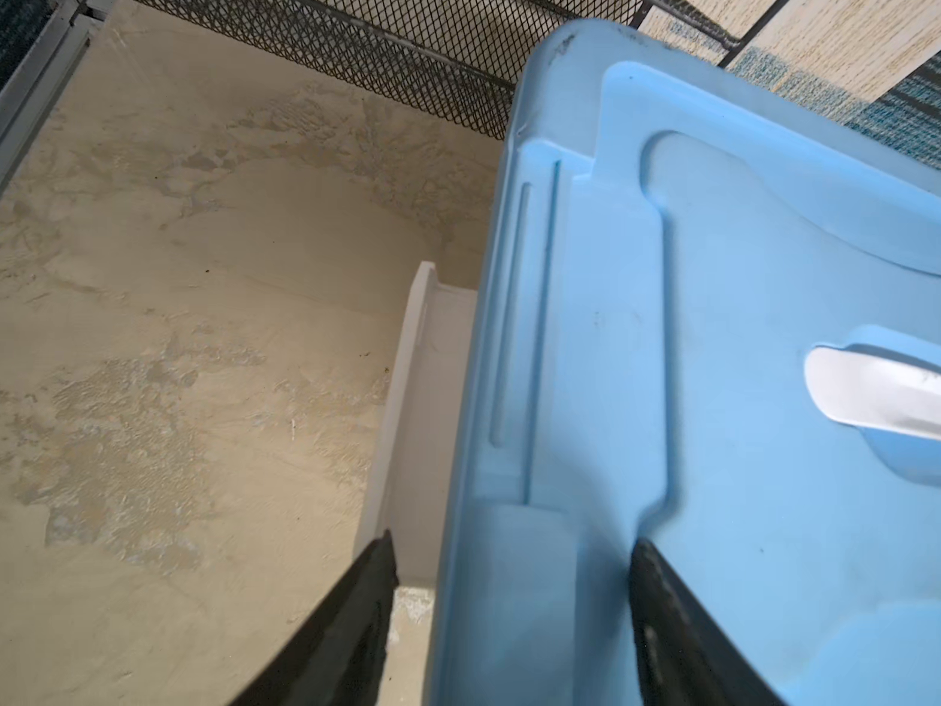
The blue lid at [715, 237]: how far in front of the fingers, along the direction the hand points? 76mm.
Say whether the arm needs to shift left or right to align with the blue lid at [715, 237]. Right.
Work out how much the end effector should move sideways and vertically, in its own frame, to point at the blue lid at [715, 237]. Right by 73mm / up by 53mm.
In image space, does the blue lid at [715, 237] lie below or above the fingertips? Above.
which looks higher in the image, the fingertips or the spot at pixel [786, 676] The fingertips.
